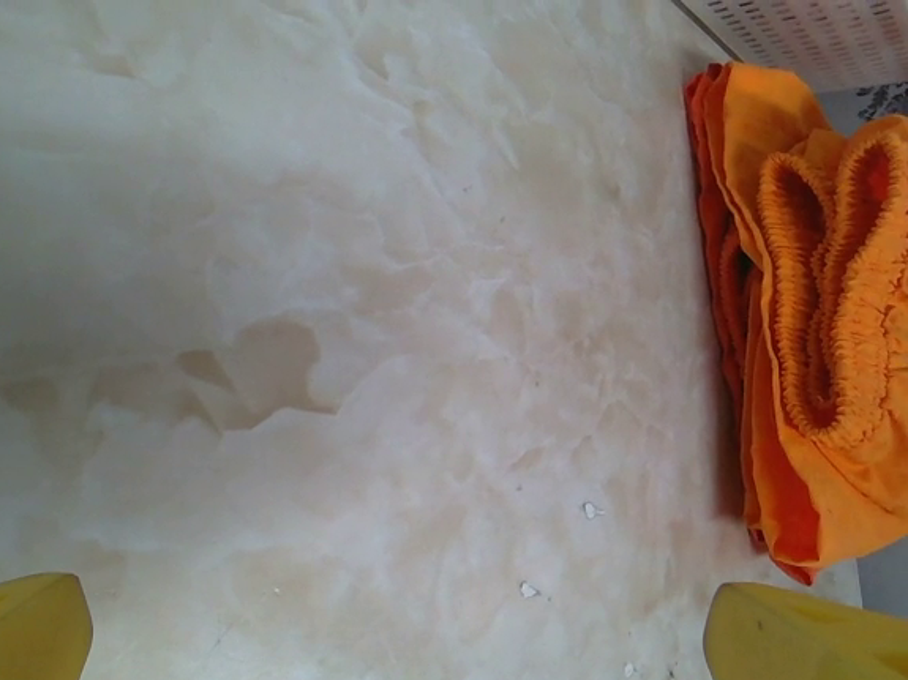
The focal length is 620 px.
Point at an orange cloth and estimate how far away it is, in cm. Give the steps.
Position in the image: (801, 205)
Edge pixels: (792, 74), (847, 557)
Span in the image = √((847 - 792)² + (557 - 74)²) = 486 px
Physical span ≈ 28.3 cm
Distance = focal length · physical span / span in the image = 620 · 28.3 / 486 = 36.1 cm
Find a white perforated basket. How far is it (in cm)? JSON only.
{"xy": [839, 43], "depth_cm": 39.5}
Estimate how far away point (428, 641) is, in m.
0.18
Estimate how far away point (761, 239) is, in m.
0.33
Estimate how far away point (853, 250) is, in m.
0.32
